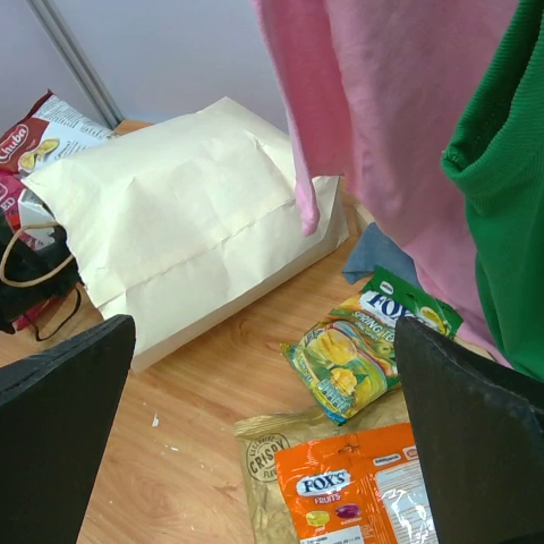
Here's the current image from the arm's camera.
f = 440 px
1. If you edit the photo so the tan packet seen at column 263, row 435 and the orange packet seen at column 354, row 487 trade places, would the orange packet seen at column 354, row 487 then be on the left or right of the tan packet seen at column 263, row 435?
Left.
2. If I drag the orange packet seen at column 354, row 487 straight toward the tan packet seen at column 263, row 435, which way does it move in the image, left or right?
Left.
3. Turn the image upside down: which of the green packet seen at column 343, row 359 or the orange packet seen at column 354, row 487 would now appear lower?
The green packet.
